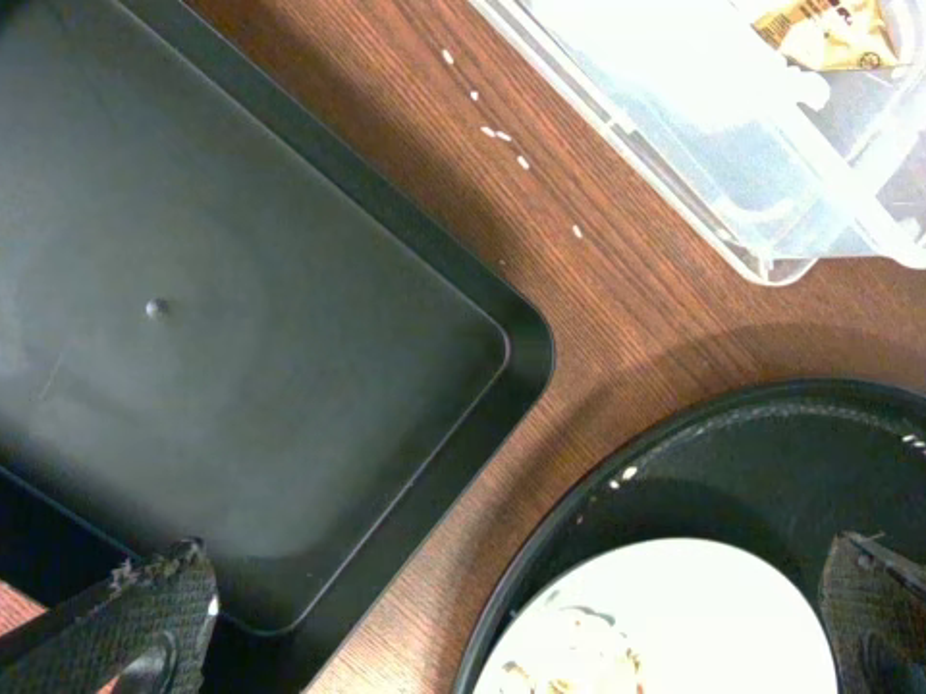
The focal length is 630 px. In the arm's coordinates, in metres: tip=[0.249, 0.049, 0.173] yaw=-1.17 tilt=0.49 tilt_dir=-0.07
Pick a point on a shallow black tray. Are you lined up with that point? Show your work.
Shallow black tray: at (272, 417)
Spot straight below the gripper: (423, 416)
Gap right in the image ≈ -0.061 m
Gap up in the image ≈ 0.001 m
Image right, in the arm's axes = (cos(yaw), sin(yaw)) = (cos(-1.17), sin(-1.17)) = (0.390, -0.921)
Image up, in the arm's axes = (-sin(yaw), cos(yaw)) = (0.921, 0.390)
Move = gap right · image right + gap up · image up = -0.061 · (0.390, -0.921) + 0.001 · (0.921, 0.390) = (-0.023, 0.057) m
New position = tip + move = (0.249, 0.049) + (-0.023, 0.057) = (0.226, 0.106) m
Length of the move = √((-0.023)² + 0.057²) = 0.061 m
Lined up (within 0.02 m)? 0.061 ≥ 0.02, so no
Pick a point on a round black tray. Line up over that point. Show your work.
Round black tray: at (799, 461)
Spot straight below the gripper: (423, 416)
Gap right in the image ≈ 0.189 m
Gap up in the image ≈ -0.028 m
Image right, in the arm's axes = (cos(yaw), sin(yaw)) = (cos(-1.17), sin(-1.17)) = (0.390, -0.921)
Image up, in the arm's axes = (-sin(yaw), cos(yaw)) = (0.921, 0.390)
Move = gap right · image right + gap up · image up = 0.189 · (0.390, -0.921) + (-0.028) · (0.921, 0.390) = (0.048, -0.185) m
New position = tip + move = (0.249, 0.049) + (0.048, -0.185) = (0.297, -0.136) m
Length of the move = √(0.048² + (-0.185)²) = 0.191 m
Lined up before moving (within 0.02 m)? 0.191 ≥ 0.02, so no
